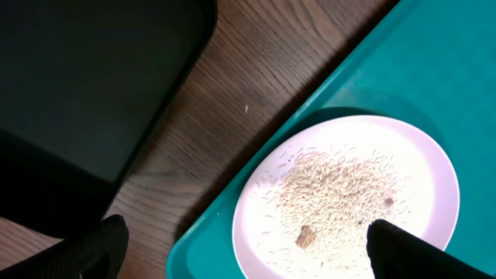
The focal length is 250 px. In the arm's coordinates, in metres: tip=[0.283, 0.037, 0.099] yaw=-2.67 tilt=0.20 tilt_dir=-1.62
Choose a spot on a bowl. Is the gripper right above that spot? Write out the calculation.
Bowl: pixel (366, 132)
Spot straight below the gripper: (235, 144)
Gap right in the picture ≈ 0.098 m
Gap up in the picture ≈ 0.013 m
Picture right, in the arm's axes = (cos(yaw), sin(yaw)) = (cos(-2.67), sin(-2.67)) = (-0.891, -0.454)
Picture up, in the arm's axes = (-sin(yaw), cos(yaw)) = (0.454, -0.891)
Move = gap right * picture right + gap up * picture up = 0.098 * (-0.891, -0.454) + 0.013 * (0.454, -0.891) = (-0.081, -0.056) m
Target = tip + move = (0.283, 0.037) + (-0.081, -0.056) = (0.202, -0.019) m
Length of the move = sqrt((-0.081)^2 + (-0.056)^2) = 0.098 m
Lined up (within 0.02 m)? 0.098 >= 0.02, so no
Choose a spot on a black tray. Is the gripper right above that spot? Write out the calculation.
Black tray: pixel (98, 56)
Spot straight below the gripper: (235, 144)
Gap right in the picture ≈ -0.093 m
Gap up in the picture ≈ 0.064 m
Picture right, in the arm's axes = (cos(yaw), sin(yaw)) = (cos(-2.67), sin(-2.67)) = (-0.891, -0.454)
Picture up, in the arm's axes = (-sin(yaw), cos(yaw)) = (0.454, -0.891)
Move = gap right * picture right + gap up * picture up = -0.093 * (-0.891, -0.454) + 0.064 * (0.454, -0.891) = (0.112, -0.015) m
Target = tip + move = (0.283, 0.037) + (0.112, -0.015) = (0.395, 0.022) m
Length of the move = sqrt(0.112^2 + (-0.015)^2) = 0.113 m
Lined up (within 0.02 m)? 0.113 >= 0.02, so no
